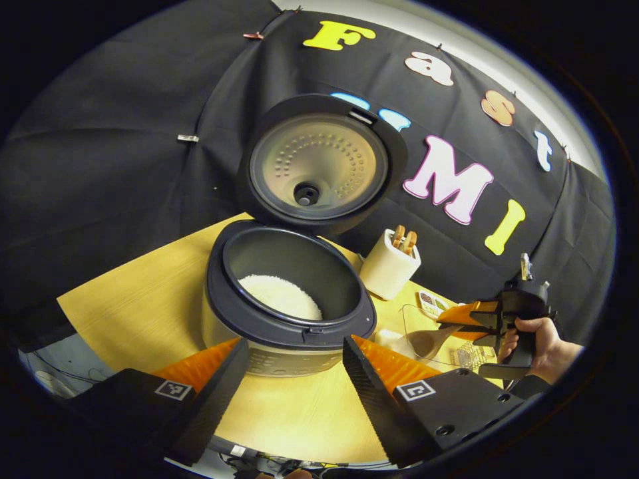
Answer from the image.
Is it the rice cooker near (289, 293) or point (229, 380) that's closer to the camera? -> Point (229, 380)
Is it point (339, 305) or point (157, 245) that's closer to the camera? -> Point (339, 305)
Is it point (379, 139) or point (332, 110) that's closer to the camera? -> Point (332, 110)
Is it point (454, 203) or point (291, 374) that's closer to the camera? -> Point (291, 374)
